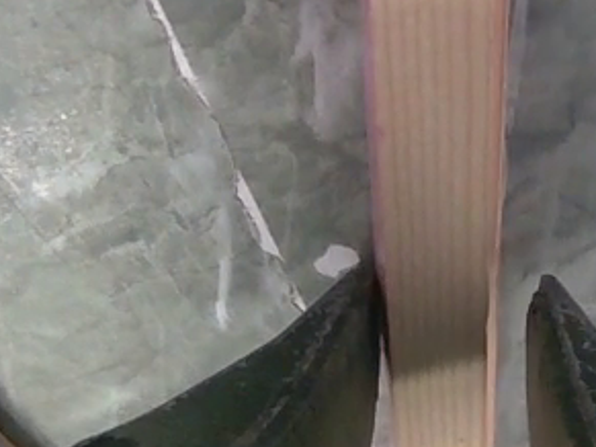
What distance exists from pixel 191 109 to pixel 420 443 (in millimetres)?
64

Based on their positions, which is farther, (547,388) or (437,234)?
(437,234)

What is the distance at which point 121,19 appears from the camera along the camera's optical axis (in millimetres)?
125

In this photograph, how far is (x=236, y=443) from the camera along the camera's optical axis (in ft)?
0.27

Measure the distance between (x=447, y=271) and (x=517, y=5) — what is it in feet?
0.13

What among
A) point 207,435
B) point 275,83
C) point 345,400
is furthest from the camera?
point 275,83

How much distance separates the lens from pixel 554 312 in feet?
0.38

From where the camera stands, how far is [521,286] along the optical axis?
15.5 centimetres

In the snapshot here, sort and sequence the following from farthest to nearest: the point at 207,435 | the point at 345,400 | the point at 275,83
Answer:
1. the point at 275,83
2. the point at 345,400
3. the point at 207,435

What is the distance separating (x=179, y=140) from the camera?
13.6cm

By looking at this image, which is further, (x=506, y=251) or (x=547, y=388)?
(x=506, y=251)

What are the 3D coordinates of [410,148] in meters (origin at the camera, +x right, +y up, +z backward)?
(0.015, 0.010, -0.113)

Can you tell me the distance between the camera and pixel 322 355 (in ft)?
0.34

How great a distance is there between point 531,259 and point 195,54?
0.218ft

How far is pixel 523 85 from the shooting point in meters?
0.13

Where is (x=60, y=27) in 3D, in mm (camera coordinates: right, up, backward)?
(-31, 26, -126)

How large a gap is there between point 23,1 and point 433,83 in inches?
2.16

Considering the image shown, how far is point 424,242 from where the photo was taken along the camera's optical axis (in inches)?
4.81

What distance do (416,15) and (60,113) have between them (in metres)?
0.06

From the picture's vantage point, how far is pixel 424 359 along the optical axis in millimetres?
135

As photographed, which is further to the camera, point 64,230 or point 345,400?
point 64,230

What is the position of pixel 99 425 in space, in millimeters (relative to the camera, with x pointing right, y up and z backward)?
(-34, -36, -169)

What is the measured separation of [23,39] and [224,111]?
0.03m
